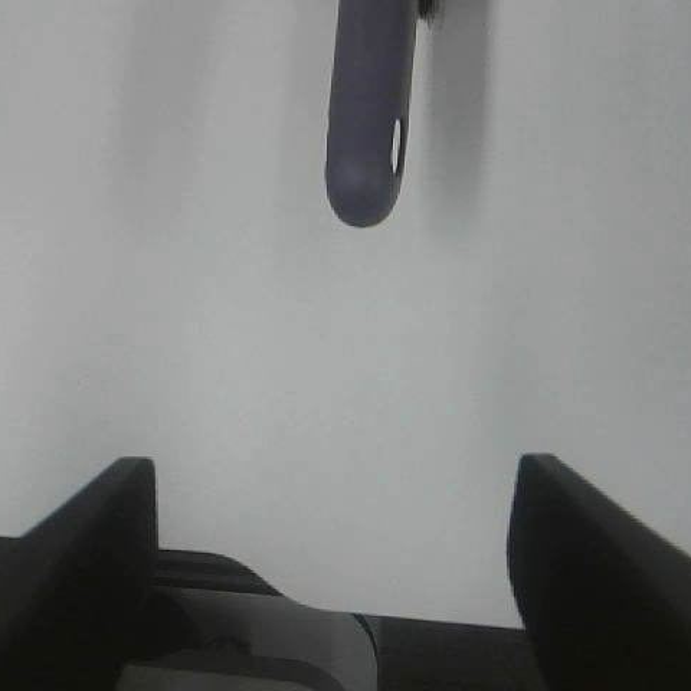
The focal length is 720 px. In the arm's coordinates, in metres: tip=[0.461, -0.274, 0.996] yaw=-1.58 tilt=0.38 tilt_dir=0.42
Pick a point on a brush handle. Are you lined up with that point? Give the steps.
Brush handle: at (375, 51)
Spot straight below the gripper: (398, 369)
Gap right in the image: about -0.006 m
Gap up in the image: about 0.125 m
Image right, in the arm's axes = (cos(yaw), sin(yaw)) = (cos(-1.58), sin(-1.58)) = (-0.009, -1.000)
Image up, in the arm's axes = (-sin(yaw), cos(yaw)) = (1.000, -0.009)
Move = gap right * image right + gap up * image up = -0.006 * (-0.009, -1.000) + 0.125 * (1.000, -0.009) = (0.125, 0.005) m
New position = tip + move = (0.461, -0.274) + (0.125, 0.005) = (0.586, -0.269) m
Length of the move = sqrt(0.125^2 + 0.005^2) = 0.125 m
Lined up (within 0.02 m)? 0.125 >= 0.02, so no
